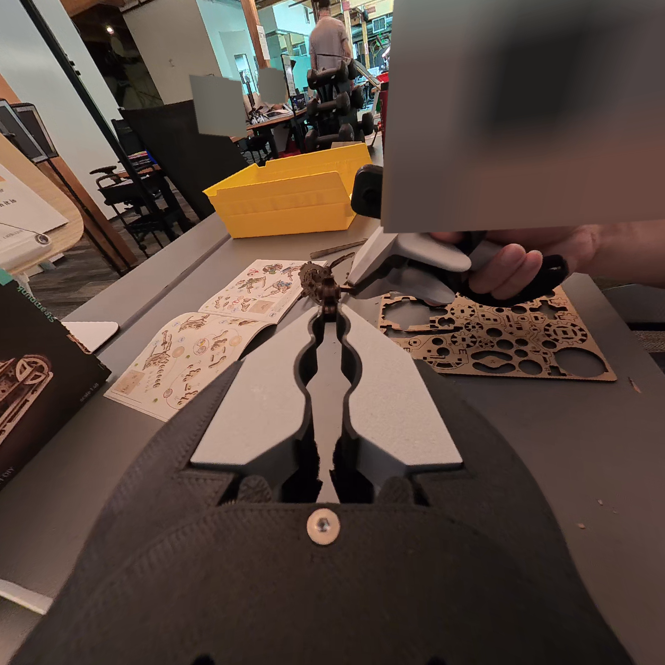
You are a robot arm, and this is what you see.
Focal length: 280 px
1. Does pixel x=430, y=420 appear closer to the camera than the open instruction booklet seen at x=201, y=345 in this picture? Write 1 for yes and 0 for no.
1
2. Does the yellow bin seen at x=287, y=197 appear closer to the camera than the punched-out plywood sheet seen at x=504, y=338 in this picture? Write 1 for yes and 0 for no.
0
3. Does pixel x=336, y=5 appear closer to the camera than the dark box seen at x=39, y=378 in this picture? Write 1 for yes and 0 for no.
0
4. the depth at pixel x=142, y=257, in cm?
286.4 cm.
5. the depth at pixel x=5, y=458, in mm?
241 mm.
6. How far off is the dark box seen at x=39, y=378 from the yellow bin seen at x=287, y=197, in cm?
41.9 cm.
